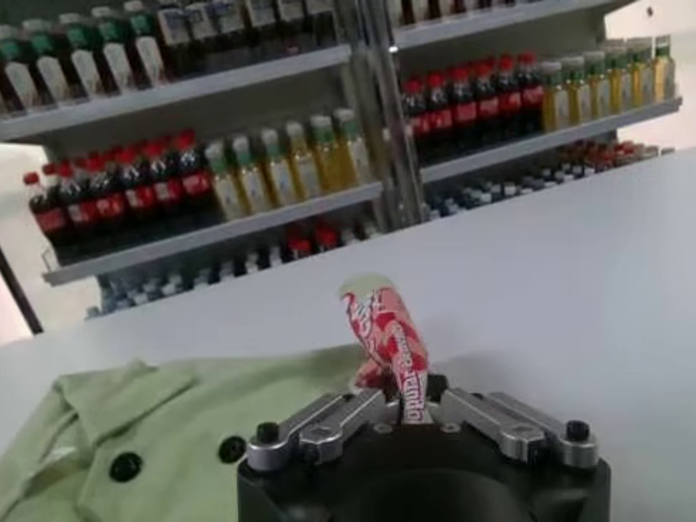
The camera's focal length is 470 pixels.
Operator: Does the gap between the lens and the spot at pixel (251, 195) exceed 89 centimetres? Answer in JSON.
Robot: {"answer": true}
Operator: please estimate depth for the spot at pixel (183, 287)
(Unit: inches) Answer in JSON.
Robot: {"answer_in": 51.8}
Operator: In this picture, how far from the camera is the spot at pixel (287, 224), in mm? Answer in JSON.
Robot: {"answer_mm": 1459}
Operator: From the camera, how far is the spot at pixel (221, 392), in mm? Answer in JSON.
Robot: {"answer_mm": 348}
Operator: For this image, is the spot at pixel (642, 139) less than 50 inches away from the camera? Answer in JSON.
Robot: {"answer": false}
